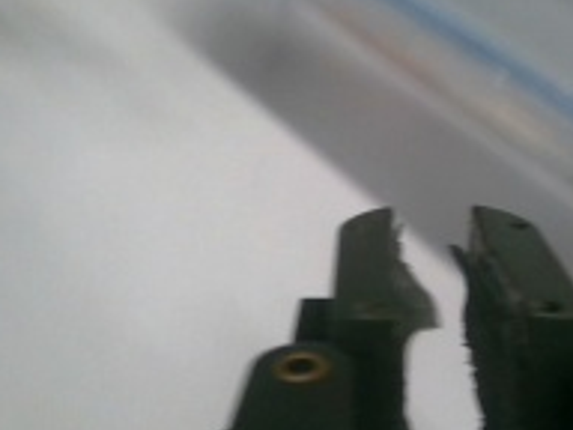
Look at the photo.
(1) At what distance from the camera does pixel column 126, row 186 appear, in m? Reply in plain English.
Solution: The estimated depth of pixel column 126, row 186 from the camera is 0.214 m.
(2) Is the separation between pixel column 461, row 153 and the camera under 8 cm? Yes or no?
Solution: no
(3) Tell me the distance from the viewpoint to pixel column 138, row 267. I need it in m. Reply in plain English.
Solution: Measured from the camera, pixel column 138, row 267 is 0.197 m away.
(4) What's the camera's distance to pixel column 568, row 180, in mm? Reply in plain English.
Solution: Pixel column 568, row 180 is at a depth of 179 mm.
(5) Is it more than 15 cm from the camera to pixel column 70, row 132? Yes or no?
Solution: yes
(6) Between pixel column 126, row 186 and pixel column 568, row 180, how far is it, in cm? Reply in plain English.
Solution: Between pixel column 568, row 180 and pixel column 126, row 186, the distance is 13.5 cm.
